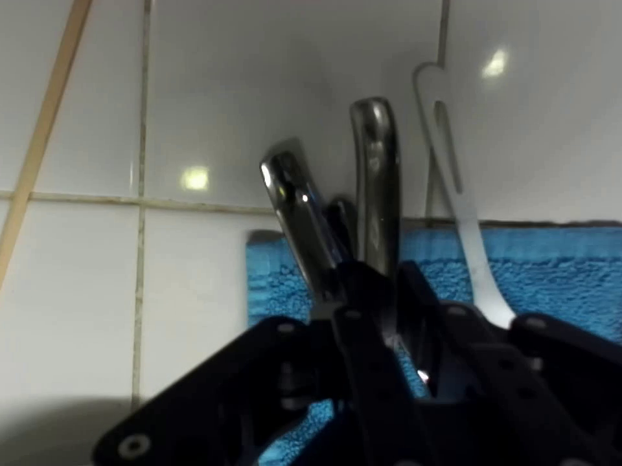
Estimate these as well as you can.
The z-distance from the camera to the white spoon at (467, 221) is 0.19 metres.
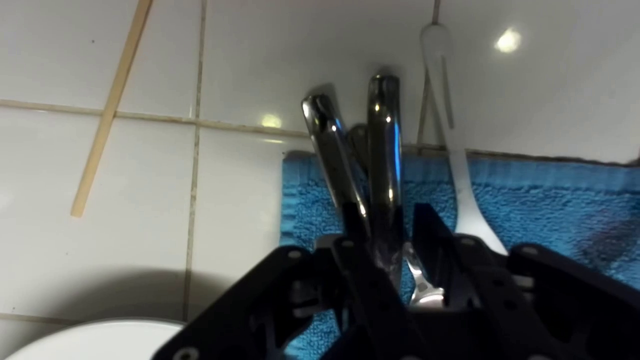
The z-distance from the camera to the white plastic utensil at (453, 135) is 0.18 metres.
